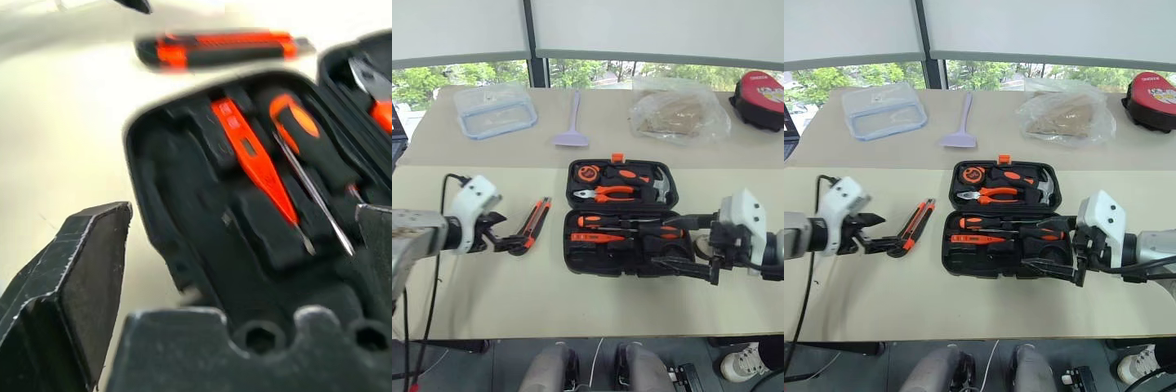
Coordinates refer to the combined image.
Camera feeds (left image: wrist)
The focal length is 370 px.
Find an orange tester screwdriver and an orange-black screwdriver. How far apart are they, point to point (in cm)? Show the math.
Orange tester screwdriver: pixel (252, 161), depth ≈ 22.9 cm
Orange-black screwdriver: pixel (304, 132), depth ≈ 23.6 cm
Difference across the image ≈ 4.0 cm
Depth difference = 23.6 - 22.9 = 0.7 cm
Straight-line distance = √(difference across the image² + depth difference²) = √(4.0² + 0.7²) = 4.1 cm
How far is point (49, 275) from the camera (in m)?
0.060
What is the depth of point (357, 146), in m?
0.229
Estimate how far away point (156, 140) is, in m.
0.250
